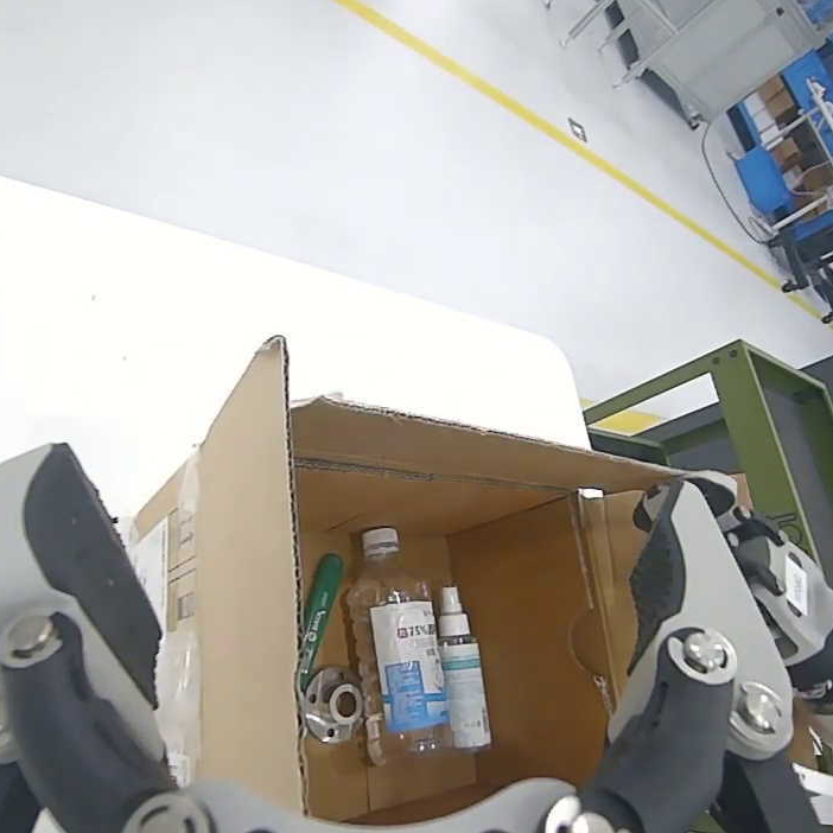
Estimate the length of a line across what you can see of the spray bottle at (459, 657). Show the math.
Physical span ≈ 13.8 cm
Opposite edges: (449, 585), (474, 752)
Apparent span = √((474 - 449)² + (752 - 585)²) = 169 px
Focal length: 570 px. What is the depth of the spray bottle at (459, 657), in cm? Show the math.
Depth = focal length × physical span / apparent span = 570 × 13.8 / 169 = 46.5 cm
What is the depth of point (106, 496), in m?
0.396
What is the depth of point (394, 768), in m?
0.455
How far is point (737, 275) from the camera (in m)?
3.546
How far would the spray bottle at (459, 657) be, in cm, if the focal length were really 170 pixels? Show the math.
Depth = focal length × physical span / apparent span = 170 × 13.8 / 169 = 13.9 cm
